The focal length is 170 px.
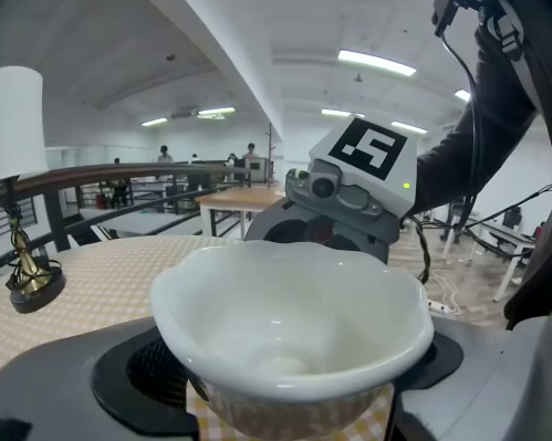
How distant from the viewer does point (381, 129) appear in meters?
0.119

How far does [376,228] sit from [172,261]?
14.59 inches

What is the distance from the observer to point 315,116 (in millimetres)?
4591

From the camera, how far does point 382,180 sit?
109 mm

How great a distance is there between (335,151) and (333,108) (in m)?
5.551

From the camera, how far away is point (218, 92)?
12.062ft

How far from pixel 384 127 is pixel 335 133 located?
44mm

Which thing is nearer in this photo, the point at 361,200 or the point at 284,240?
the point at 361,200

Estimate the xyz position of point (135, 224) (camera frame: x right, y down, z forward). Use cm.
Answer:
(-278.5, 5.3, 280.2)

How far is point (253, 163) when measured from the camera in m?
3.075

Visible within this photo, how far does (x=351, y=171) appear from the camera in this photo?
4.60 inches

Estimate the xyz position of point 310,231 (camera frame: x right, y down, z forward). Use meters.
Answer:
(0.029, 0.009, 0.141)

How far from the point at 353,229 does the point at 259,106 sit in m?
3.208

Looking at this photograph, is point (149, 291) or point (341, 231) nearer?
point (341, 231)

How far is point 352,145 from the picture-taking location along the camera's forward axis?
0.122 meters

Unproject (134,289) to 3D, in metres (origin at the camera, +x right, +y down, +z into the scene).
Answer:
(-0.238, 0.110, 0.220)

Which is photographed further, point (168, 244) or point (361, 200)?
point (168, 244)

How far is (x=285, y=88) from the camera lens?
370.8 cm

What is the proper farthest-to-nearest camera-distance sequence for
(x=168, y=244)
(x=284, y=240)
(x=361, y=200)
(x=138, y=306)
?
(x=168, y=244), (x=138, y=306), (x=284, y=240), (x=361, y=200)

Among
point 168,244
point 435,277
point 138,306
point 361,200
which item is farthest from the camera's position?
point 435,277

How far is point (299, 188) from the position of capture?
13.6 cm

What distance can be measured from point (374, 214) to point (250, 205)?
0.994m
